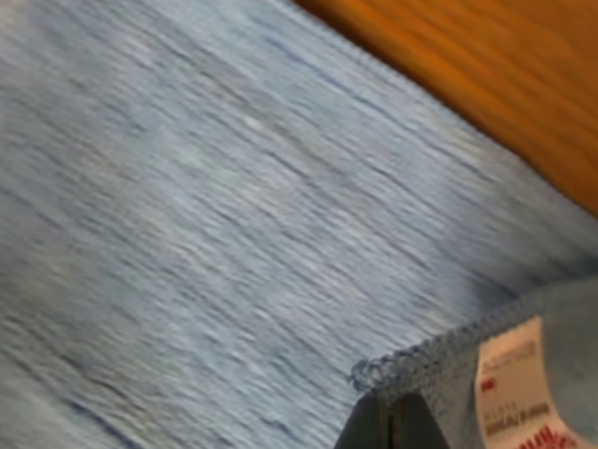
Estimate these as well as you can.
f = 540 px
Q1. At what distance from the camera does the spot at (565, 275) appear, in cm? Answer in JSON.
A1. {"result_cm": 14.6}

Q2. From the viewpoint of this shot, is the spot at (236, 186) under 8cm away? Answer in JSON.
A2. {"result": false}

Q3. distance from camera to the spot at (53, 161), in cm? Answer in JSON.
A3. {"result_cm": 17.3}

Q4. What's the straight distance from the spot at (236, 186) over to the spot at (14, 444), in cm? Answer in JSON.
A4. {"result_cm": 10.0}

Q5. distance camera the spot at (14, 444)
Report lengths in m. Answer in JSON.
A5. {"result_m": 0.170}

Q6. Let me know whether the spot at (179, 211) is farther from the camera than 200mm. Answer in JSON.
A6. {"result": false}

